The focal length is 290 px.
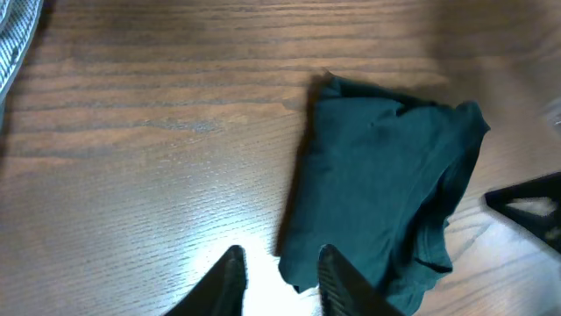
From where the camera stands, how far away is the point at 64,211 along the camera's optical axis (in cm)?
20.5

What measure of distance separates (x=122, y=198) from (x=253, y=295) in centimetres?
14.0

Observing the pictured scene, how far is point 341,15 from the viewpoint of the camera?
264mm

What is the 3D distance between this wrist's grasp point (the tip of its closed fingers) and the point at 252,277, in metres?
0.18

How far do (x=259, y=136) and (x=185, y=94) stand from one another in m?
0.07

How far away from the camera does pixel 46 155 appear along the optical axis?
19.9 cm

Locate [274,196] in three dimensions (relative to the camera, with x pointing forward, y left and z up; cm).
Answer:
(25.6, 0.7, -3.4)

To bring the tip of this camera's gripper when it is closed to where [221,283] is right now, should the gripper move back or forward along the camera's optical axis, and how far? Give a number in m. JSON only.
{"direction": "back", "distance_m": 0.029}

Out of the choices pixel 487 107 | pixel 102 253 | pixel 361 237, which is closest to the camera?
pixel 102 253

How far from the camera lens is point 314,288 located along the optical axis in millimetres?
276

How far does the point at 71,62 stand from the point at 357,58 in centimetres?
23.5

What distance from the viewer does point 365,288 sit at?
0.06 meters

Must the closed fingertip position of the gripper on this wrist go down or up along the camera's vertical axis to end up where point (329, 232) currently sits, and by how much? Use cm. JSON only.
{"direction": "down", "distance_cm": 2.9}

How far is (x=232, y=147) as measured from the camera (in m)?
0.24

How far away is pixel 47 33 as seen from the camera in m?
0.20

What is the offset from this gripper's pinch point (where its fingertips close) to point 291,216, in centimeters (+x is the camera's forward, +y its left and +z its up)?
(15.3, -0.8, -1.7)

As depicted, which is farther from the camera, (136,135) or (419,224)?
(419,224)

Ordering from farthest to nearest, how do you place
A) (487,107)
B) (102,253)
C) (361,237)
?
(487,107)
(361,237)
(102,253)

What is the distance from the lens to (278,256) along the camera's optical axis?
0.26 metres

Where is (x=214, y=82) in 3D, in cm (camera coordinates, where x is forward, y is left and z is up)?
(23.2, 5.6, 6.1)

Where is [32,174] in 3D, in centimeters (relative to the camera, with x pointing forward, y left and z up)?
(19.8, 17.5, -1.1)

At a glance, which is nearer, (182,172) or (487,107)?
(182,172)

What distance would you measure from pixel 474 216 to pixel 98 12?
1.396ft

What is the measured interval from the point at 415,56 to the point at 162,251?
304mm

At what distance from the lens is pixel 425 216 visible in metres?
0.26

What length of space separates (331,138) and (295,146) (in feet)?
0.13

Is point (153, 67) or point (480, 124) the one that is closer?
point (153, 67)
